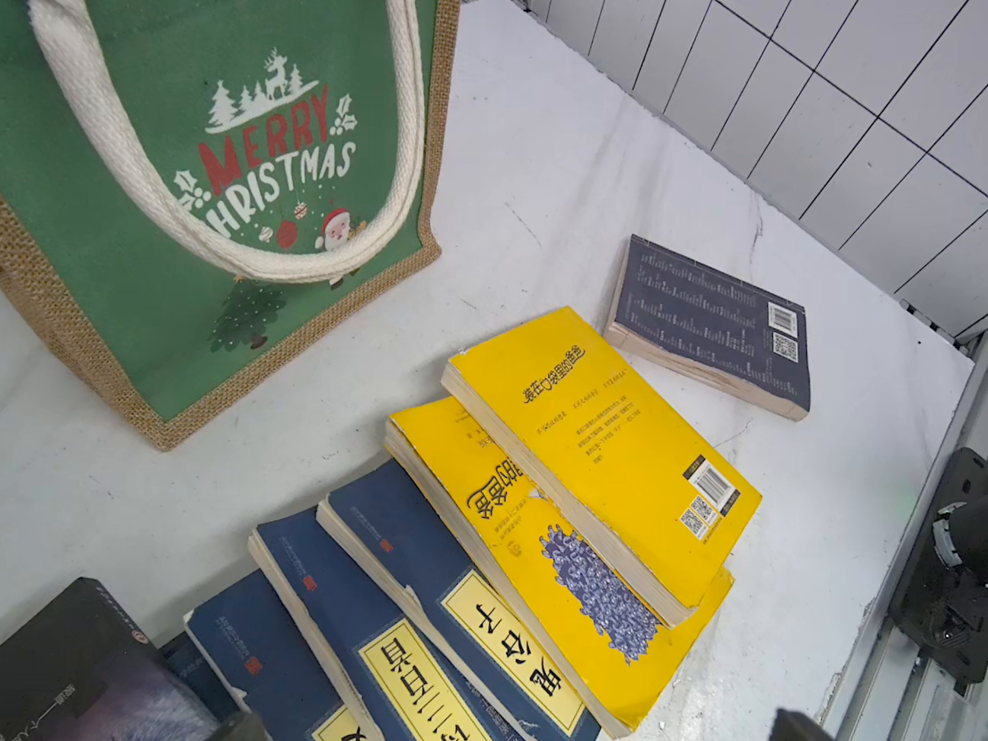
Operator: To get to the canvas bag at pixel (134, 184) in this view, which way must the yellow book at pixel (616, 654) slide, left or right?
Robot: left
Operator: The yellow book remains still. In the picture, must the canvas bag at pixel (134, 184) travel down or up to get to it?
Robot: down
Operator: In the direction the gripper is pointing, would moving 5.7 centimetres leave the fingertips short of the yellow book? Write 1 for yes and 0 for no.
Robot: 1
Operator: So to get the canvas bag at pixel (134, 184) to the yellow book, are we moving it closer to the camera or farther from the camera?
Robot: farther
